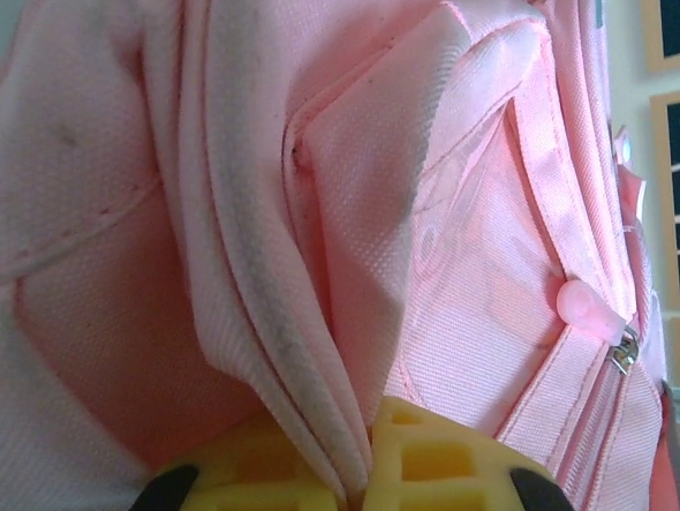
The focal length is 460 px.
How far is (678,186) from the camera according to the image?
420mm

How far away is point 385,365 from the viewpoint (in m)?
0.09

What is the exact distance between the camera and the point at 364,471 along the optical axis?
0.06 metres

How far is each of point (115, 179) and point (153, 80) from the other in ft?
0.06

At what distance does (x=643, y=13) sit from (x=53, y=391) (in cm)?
39.8

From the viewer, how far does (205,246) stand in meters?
0.07

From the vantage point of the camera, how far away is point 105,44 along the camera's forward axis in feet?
0.25

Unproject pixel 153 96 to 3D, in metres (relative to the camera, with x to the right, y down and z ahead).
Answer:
(-0.031, -0.027, 0.076)

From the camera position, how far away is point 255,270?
0.07m

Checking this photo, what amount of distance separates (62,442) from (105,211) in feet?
0.14

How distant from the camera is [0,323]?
0.243ft

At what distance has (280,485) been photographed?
0.06 m

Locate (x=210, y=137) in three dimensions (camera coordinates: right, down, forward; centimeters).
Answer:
(-2.1, -1.9, 7.3)

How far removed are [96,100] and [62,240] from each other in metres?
0.02

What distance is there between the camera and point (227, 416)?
9.1 centimetres

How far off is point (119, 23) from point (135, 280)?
45 millimetres

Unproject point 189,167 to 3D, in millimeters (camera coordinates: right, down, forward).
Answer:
(-24, -14, 73)

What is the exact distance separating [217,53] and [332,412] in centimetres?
6.0
